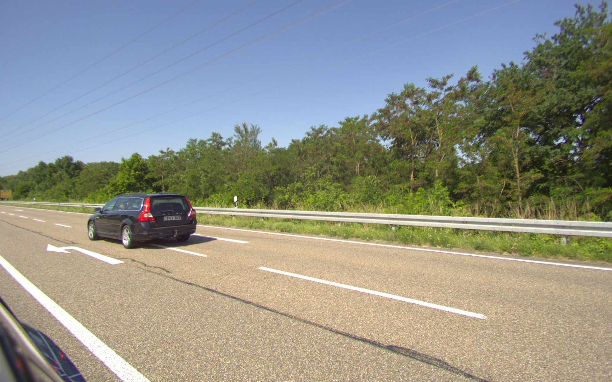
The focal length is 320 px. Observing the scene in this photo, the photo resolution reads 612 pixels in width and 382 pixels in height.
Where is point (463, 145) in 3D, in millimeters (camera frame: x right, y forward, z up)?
(8122, 15915, 2191)

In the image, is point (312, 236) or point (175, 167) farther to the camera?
point (175, 167)

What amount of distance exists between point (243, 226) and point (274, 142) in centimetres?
1737

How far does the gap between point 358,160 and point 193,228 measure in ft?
51.9

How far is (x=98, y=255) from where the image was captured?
25.5ft

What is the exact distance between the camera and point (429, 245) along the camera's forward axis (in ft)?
27.4

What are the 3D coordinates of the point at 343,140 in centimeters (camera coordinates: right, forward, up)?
(323, 2419, 363)

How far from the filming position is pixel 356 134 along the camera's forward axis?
69.4 ft

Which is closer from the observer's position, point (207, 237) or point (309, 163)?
point (207, 237)

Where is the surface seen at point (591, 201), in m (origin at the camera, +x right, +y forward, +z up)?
(12.00, 13.14, -0.46)

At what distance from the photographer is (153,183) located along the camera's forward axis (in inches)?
1627

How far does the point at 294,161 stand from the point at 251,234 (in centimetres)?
1506

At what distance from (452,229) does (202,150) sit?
29.6 m

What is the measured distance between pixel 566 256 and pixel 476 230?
1.92 meters

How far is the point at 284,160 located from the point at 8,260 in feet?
65.1

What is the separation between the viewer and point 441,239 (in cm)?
830

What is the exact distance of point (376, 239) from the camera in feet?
30.7

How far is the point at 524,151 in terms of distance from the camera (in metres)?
14.1

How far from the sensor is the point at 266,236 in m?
11.0

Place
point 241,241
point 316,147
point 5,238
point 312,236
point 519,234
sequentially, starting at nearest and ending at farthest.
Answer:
point 519,234 < point 241,241 < point 312,236 < point 5,238 < point 316,147

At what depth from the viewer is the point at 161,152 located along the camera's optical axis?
38.0 m

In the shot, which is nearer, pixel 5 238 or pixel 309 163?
pixel 5 238

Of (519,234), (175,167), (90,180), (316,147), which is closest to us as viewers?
(519,234)
